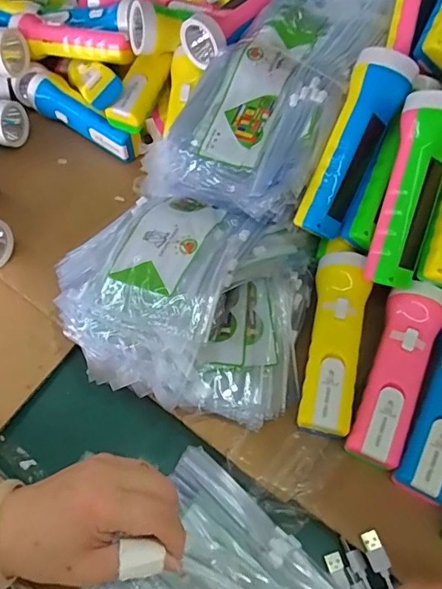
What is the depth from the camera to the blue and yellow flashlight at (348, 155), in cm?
41.7
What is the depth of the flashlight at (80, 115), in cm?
58.8
